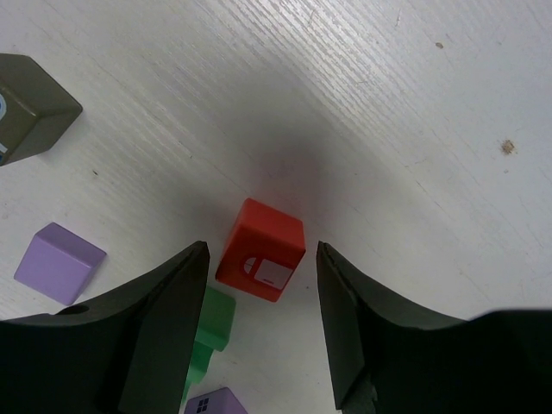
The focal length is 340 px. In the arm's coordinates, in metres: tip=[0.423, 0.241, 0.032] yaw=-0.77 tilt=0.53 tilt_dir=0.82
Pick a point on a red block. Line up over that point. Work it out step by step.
Red block: at (265, 249)
Going straight down, the gripper lands at: (261, 249)
Offset right in the image ≈ 0.002 m
Offset up in the image ≈ 0.006 m
Image right, in the arm's axes = (cos(yaw), sin(yaw)) = (cos(-0.77), sin(-0.77)) = (0.718, -0.696)
Image up, in the arm's axes = (-sin(yaw), cos(yaw)) = (0.696, 0.718)
Move = offset right × image right + offset up × image up = 0.002 × (0.718, -0.696) + 0.006 × (0.696, 0.718) = (0.006, 0.003) m
Target = tip + move = (0.423, 0.241) + (0.006, 0.003) = (0.429, 0.244) m
Distance to move = √(0.006² + 0.003²) = 0.007 m
Lined up before moving (within 0.02 m)? 0.007 < 0.02, so yes
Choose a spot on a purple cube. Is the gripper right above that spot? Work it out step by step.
Purple cube: at (60, 262)
Going straight down, the gripper lands at: (261, 249)
Offset right in the image ≈ -0.095 m
Offset up in the image ≈ -0.011 m
Image right, in the arm's axes = (cos(yaw), sin(yaw)) = (cos(-0.77), sin(-0.77)) = (0.718, -0.696)
Image up, in the arm's axes = (-sin(yaw), cos(yaw)) = (0.696, 0.718)
Move = offset right × image right + offset up × image up = -0.095 × (0.718, -0.696) + (-0.011) × (0.696, 0.718) = (-0.076, 0.058) m
Target = tip + move = (0.423, 0.241) + (-0.076, 0.058) = (0.347, 0.299) m
Distance to move = √((-0.076)² + 0.058²) = 0.096 m
Lined up (within 0.02 m)? 0.096 ≥ 0.02, so no
